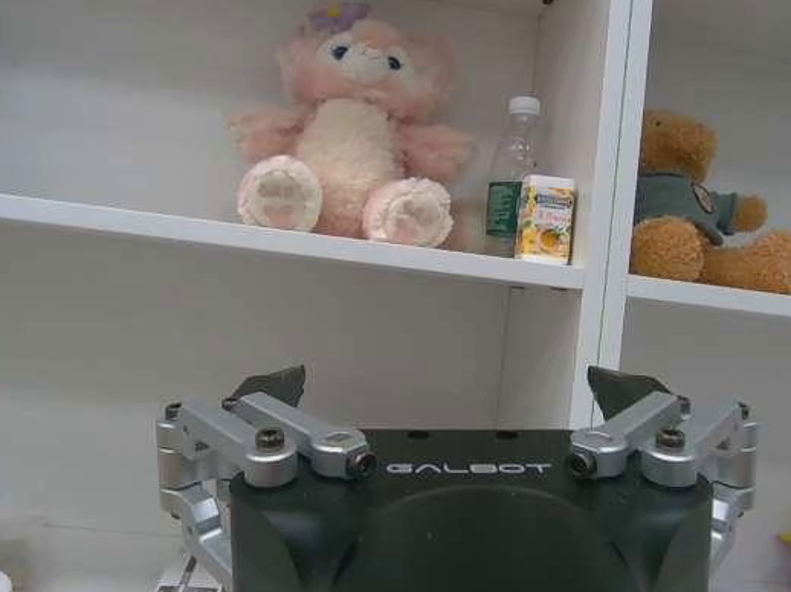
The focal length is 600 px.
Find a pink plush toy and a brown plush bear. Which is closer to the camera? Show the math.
Pink plush toy: pixel (353, 164), depth ≈ 56.9 cm
Brown plush bear: pixel (668, 159), depth ≈ 65.9 cm
Comparison: 56.9 < 65.9
Answer: pink plush toy
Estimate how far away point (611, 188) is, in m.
0.50
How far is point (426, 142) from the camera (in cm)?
61.1
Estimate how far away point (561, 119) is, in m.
0.61
